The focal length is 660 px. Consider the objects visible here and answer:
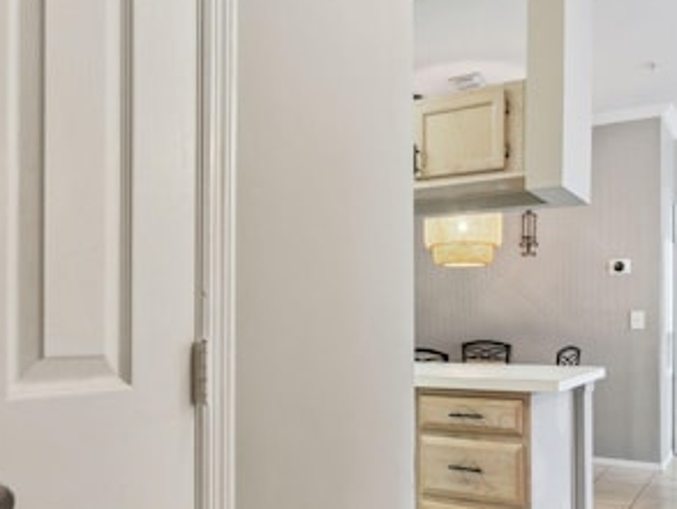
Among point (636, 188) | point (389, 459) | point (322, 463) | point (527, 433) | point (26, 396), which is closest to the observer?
point (26, 396)

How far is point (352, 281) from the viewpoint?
4.18 feet

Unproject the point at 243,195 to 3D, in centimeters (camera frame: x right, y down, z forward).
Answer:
(-14, -8, 103)

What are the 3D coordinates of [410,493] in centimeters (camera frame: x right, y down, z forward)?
(16, 55, 146)

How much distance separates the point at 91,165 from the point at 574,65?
99.5 inches

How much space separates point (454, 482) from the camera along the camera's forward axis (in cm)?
247

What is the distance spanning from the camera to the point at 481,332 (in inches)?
226

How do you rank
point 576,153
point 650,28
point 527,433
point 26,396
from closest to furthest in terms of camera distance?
1. point 26,396
2. point 527,433
3. point 576,153
4. point 650,28

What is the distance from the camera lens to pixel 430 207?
343cm

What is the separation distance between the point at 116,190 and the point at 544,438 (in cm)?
210

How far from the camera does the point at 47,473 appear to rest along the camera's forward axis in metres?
0.71

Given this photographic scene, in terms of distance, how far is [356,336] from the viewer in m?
1.28

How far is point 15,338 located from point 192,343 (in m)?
0.26

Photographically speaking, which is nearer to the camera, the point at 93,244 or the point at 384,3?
the point at 93,244

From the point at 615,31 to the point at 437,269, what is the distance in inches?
103

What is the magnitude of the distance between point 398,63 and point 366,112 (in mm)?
198

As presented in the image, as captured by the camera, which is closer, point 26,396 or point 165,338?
point 26,396

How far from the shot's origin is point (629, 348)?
16.8 feet

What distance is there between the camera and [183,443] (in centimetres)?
88

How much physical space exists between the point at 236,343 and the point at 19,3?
1.65 feet

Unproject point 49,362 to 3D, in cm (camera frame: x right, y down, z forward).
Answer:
(-32, 12, 73)

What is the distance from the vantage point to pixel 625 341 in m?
5.13

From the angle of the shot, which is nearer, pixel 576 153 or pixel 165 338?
pixel 165 338
